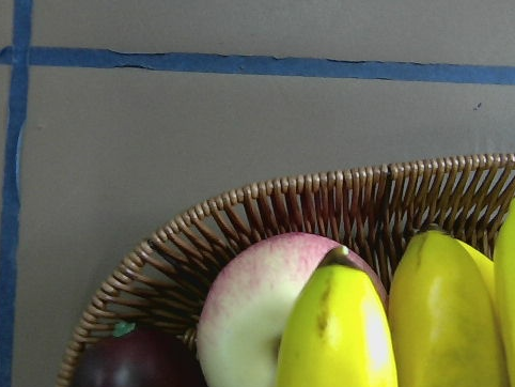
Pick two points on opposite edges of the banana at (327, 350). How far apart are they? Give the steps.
True size ≈ 3.2 cm
Opposite edges: (280, 350), (391, 350)
Apparent size = 391 − 280 = 111 px
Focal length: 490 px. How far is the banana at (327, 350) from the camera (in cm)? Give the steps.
Depth = focal length × true size ÷ apparent size = 490 × 3.2 ÷ 111 = 14.1 cm
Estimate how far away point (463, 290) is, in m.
0.17
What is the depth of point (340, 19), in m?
0.27
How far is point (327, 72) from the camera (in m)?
0.26
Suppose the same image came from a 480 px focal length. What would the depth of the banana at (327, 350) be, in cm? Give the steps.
Depth = focal length × true size ÷ apparent size = 480 × 3.2 ÷ 111 = 13.8 cm
